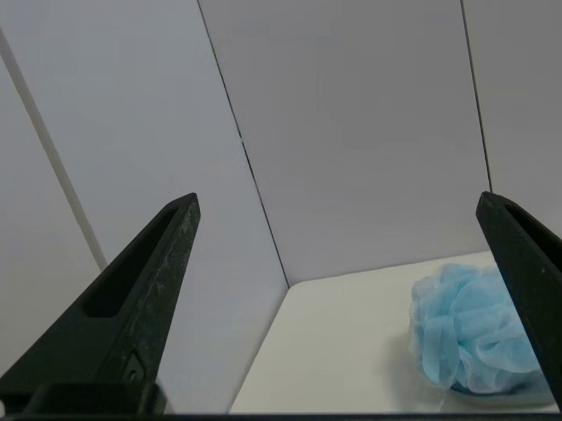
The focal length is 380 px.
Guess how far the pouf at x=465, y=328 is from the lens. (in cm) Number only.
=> 32.3
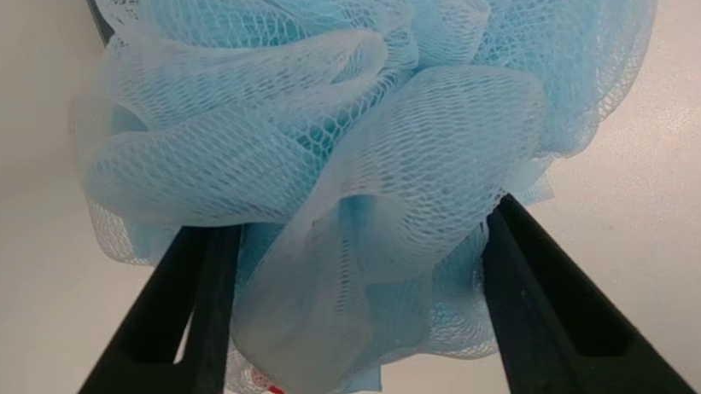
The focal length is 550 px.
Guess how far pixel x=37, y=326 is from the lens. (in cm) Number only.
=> 24.3
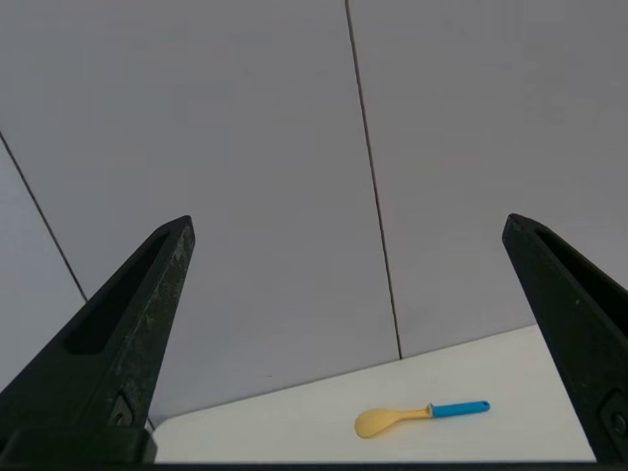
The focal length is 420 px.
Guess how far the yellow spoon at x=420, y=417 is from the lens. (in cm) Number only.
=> 55.6
